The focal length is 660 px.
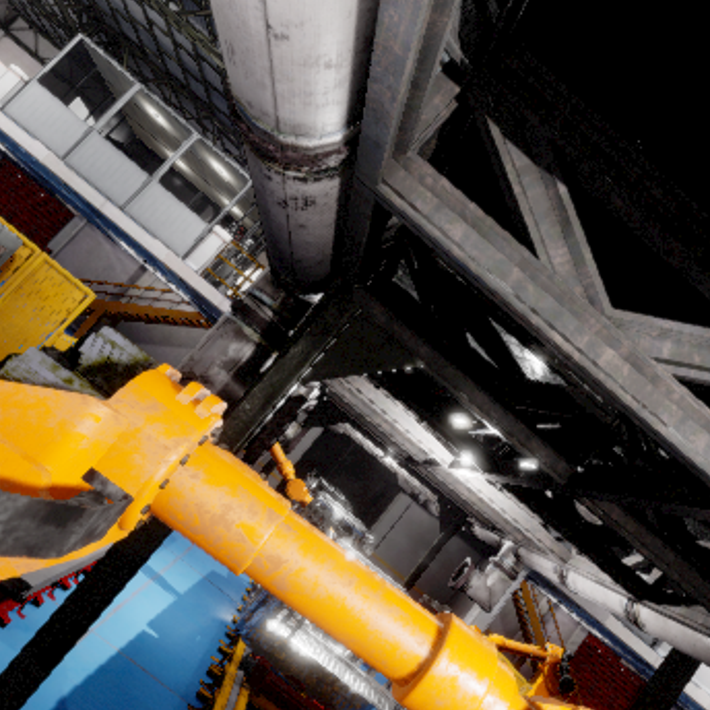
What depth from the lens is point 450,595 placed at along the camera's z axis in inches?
852

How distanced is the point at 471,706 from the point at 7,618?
5.25 metres

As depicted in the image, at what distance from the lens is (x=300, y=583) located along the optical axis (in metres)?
1.15

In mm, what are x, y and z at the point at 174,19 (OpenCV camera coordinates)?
(-4008, -7628, 16283)

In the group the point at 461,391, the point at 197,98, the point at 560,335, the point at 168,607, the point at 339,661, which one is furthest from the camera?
the point at 197,98

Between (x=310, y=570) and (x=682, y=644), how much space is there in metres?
5.90

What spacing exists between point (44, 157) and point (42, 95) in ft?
5.57

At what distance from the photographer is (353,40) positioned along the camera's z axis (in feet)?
5.77

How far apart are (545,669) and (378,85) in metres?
7.44

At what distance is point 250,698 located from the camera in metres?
6.91

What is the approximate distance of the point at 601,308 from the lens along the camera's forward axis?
7.95ft

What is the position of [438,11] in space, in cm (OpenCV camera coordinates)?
(22, -83, 166)

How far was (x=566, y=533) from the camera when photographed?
6.29 meters

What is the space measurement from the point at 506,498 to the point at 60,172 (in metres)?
15.7

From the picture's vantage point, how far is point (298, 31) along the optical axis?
5.48 ft

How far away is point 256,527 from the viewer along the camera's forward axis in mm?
1149

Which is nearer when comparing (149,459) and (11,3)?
(149,459)

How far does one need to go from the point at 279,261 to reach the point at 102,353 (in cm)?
263

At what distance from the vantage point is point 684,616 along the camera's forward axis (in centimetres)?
549

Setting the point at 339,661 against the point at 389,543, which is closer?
the point at 339,661

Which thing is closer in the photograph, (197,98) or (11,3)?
(197,98)

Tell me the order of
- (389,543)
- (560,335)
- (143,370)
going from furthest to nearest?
1. (389,543)
2. (560,335)
3. (143,370)

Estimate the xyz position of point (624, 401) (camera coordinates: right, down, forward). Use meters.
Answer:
(1.02, 0.18, 2.37)
